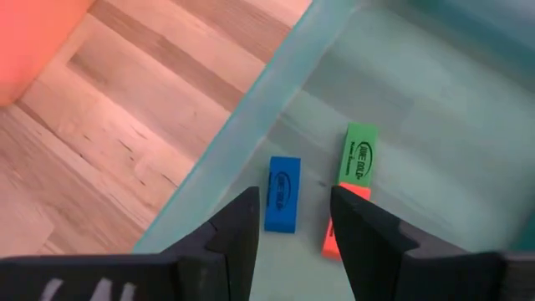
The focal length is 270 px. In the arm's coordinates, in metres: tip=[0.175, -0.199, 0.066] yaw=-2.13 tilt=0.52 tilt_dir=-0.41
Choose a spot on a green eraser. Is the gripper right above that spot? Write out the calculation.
Green eraser: at (361, 136)
Going straight down, the gripper lands at: (298, 196)
Offset right in the image ≈ 0.042 m
Offset up in the image ≈ 0.039 m
Image right, in the arm's axes = (cos(yaw), sin(yaw)) = (cos(-2.13), sin(-2.13)) = (-0.531, -0.848)
Image up, in the arm's axes = (-sin(yaw), cos(yaw)) = (0.848, -0.531)
Move = offset right × image right + offset up × image up = 0.042 × (-0.531, -0.848) + 0.039 × (0.848, -0.531) = (0.011, -0.056) m
Target = tip + move = (0.175, -0.199) + (0.011, -0.056) = (0.186, -0.255) m
Distance to move = √(0.011² + (-0.056)²) = 0.057 m
Lined up (within 0.02 m)? 0.057 ≥ 0.02, so no
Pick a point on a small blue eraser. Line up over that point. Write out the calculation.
Small blue eraser: at (285, 166)
Going straight down, the gripper lands at: (298, 196)
Offset right in the image ≈ -0.009 m
Offset up in the image ≈ 0.019 m
Image right, in the arm's axes = (cos(yaw), sin(yaw)) = (cos(-2.13), sin(-2.13)) = (-0.531, -0.848)
Image up, in the arm's axes = (-sin(yaw), cos(yaw)) = (0.848, -0.531)
Move = offset right × image right + offset up × image up = -0.009 × (-0.531, -0.848) + 0.019 × (0.848, -0.531) = (0.021, -0.002) m
Target = tip + move = (0.175, -0.199) + (0.021, -0.002) = (0.196, -0.201) m
Distance to move = √(0.021² + (-0.002)²) = 0.021 m
Already lined up (within 0.02 m)? 0.021 ≥ 0.02, so no
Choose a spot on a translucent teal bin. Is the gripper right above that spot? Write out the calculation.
Translucent teal bin: at (363, 68)
Going straight down, the gripper lands at: (298, 196)
Offset right in the image ≈ 0.047 m
Offset up in the image ≈ 0.089 m
Image right, in the arm's axes = (cos(yaw), sin(yaw)) = (cos(-2.13), sin(-2.13)) = (-0.531, -0.848)
Image up, in the arm's axes = (-sin(yaw), cos(yaw)) = (0.848, -0.531)
Move = offset right × image right + offset up × image up = 0.047 × (-0.531, -0.848) + 0.089 × (0.848, -0.531) = (0.051, -0.087) m
Target = tip + move = (0.175, -0.199) + (0.051, -0.087) = (0.226, -0.286) m
Distance to move = √(0.051² + (-0.087)²) = 0.101 m
Lined up (within 0.02 m)? 0.101 ≥ 0.02, so no
